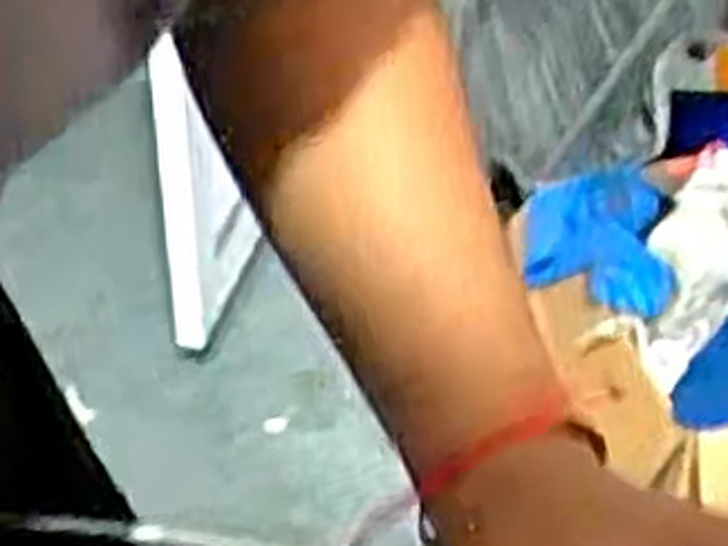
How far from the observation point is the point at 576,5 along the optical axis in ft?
4.659

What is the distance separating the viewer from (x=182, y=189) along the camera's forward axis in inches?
63.23

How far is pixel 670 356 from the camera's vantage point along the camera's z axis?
1.321 m

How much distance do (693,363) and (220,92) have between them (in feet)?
3.119

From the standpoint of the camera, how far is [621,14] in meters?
1.388

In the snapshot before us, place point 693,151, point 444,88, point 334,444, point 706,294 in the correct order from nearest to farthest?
point 444,88
point 706,294
point 693,151
point 334,444

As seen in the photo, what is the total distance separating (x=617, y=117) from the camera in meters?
1.425

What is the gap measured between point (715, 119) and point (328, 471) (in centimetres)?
54.9

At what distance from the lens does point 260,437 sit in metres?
1.650

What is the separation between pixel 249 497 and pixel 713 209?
61.1 centimetres

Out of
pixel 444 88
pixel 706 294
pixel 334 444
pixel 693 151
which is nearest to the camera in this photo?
pixel 444 88

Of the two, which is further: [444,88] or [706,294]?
[706,294]

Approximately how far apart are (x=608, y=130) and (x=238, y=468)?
0.565 m

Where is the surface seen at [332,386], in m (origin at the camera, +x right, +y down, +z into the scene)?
(-0.035, 0.125, 1.624)

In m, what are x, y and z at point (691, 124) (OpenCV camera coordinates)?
(0.319, -0.145, 1.457)

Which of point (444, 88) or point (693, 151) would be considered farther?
point (693, 151)

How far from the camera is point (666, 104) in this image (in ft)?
4.638

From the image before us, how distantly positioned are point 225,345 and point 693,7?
0.662 meters

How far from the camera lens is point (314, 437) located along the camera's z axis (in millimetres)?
1613

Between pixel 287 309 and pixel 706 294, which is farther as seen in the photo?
pixel 287 309

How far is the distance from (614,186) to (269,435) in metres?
0.491

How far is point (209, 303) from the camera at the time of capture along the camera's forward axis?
5.498 ft

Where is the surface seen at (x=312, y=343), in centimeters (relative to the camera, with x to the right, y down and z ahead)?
(-5.8, 7.9, 165.0)
